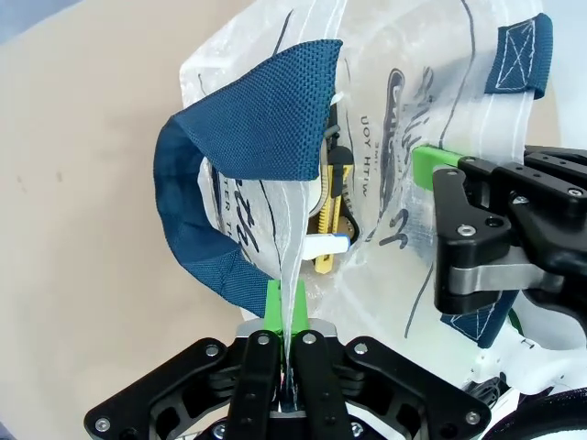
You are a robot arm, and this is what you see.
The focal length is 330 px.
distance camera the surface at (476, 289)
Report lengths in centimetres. 9 centimetres
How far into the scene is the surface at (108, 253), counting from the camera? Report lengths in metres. 0.33 metres
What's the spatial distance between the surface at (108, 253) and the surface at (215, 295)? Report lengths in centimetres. 13 centimetres
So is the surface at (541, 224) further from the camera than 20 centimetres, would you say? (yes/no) No
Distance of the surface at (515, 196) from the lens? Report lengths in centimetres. 11 centimetres
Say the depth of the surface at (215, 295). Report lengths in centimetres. 38 centimetres
